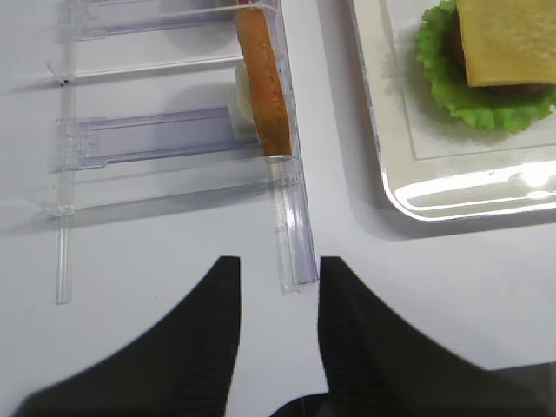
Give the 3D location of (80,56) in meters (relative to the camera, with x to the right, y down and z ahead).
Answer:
(-0.163, -0.109, 0.351)

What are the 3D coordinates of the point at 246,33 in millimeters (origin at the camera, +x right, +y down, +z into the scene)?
(-19, -89, 246)

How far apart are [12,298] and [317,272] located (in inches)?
8.48

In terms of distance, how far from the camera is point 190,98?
0.339 m

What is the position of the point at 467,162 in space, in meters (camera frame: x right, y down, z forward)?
(0.140, -0.020, 0.317)

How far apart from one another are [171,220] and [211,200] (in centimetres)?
3.2

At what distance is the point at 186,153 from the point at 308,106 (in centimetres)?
10.2

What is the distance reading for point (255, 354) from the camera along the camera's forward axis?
288 mm

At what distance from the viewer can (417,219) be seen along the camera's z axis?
30.9 centimetres

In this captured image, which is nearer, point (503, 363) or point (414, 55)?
point (503, 363)

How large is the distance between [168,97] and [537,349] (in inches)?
12.61

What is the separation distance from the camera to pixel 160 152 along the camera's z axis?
32.7cm

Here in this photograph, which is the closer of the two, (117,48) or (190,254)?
(190,254)

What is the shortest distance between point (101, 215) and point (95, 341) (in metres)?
0.088

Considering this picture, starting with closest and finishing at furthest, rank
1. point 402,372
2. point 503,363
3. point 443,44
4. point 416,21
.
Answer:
point 402,372
point 503,363
point 443,44
point 416,21

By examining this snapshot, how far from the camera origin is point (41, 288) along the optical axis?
303 mm

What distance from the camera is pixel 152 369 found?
64mm

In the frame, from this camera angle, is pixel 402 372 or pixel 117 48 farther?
pixel 117 48

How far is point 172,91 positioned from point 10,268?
0.574 feet

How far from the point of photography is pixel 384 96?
0.332 m

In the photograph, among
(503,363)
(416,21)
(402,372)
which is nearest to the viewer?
(402,372)

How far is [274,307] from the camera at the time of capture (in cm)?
29.6

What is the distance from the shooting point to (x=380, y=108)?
0.329 m
